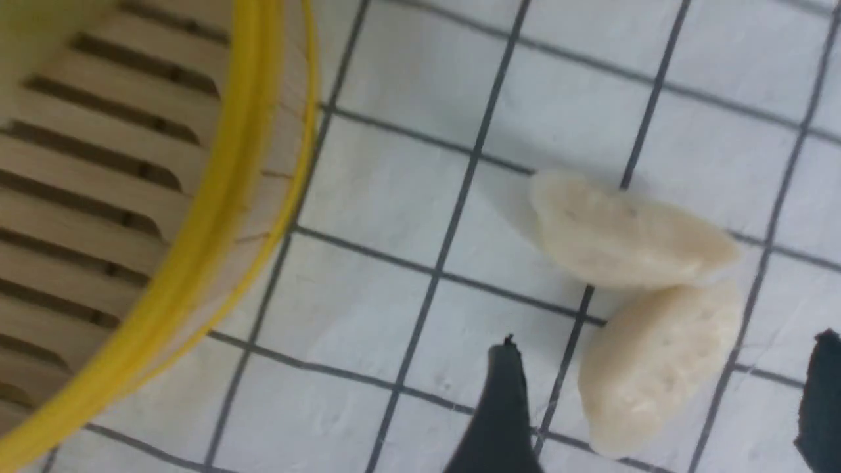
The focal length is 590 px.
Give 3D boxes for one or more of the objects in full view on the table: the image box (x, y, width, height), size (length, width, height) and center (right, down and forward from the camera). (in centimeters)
1. white dumpling: [530, 171, 210, 117]; [6.5, 3.0, 2.1]; [6.3, 0.2, 18.5] cm
2. white dumpling: [578, 280, 165, 178]; [6.5, 3.3, 2.0]; [7.2, 3.7, 18.5] cm

